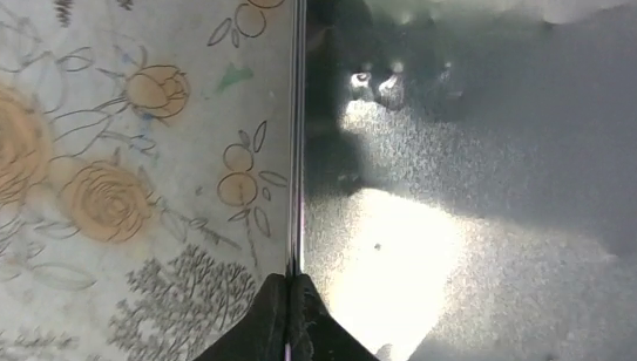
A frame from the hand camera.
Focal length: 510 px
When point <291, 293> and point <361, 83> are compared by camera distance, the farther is point <361, 83>.
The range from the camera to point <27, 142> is 15.5 centimetres.
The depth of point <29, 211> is 15.9 centimetres.
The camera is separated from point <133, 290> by 16.7 centimetres.
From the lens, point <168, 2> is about 15.2 centimetres away.
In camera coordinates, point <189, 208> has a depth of 16.4 centimetres.
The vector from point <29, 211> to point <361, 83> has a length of 11.4 centimetres.
